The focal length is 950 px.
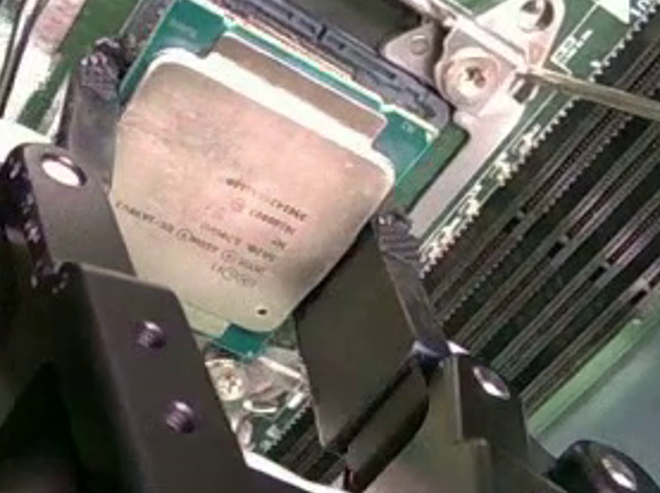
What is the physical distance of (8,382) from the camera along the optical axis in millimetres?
93

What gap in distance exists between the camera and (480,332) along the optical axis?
184 millimetres

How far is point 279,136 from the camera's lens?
13.9cm

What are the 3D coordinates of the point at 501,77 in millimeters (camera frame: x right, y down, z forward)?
(26, -26, 152)

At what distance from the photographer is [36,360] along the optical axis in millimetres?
88

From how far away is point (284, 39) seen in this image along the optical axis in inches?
5.61

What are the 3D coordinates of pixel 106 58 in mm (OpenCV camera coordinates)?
(-34, -29, 141)

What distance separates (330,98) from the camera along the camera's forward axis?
142 mm

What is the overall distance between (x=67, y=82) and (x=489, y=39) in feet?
0.211

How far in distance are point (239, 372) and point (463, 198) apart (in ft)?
0.167

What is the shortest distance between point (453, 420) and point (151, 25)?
7.1cm

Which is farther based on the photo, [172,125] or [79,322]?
[172,125]

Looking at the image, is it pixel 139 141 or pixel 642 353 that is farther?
pixel 642 353

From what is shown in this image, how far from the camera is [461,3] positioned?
150 millimetres

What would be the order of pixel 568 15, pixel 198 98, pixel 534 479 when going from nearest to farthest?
1. pixel 534 479
2. pixel 198 98
3. pixel 568 15

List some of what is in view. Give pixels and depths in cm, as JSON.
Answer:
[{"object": "cpu", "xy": [244, 213], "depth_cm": 14.5}]

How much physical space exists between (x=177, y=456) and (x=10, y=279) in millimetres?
40

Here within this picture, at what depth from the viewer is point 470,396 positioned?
0.398ft
